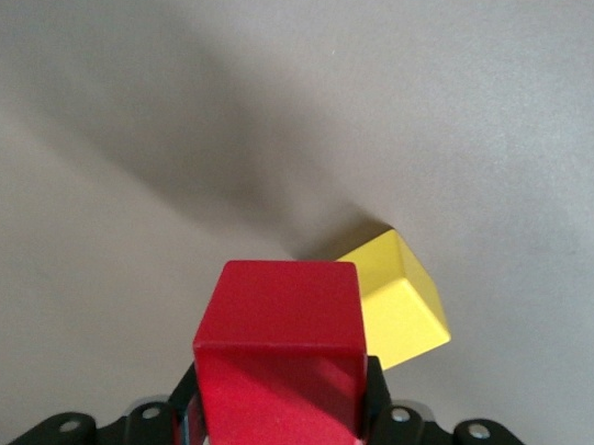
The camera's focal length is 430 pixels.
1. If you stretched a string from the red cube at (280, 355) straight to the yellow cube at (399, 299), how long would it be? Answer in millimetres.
79mm.
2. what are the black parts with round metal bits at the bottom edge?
gripper fingers
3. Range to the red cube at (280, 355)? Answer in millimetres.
124mm.
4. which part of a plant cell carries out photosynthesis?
the chloroplast
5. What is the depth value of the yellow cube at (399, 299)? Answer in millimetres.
185mm.
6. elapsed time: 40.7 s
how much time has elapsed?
40.7 s
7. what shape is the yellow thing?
it's shaped like a cube or block.
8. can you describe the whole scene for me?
a red block sits between the black fingers of a gripper at the bottom of the view. a yellow block is just behind it to the right, on a plain grey surface. a soft dark shadow stretches toward the upper left.
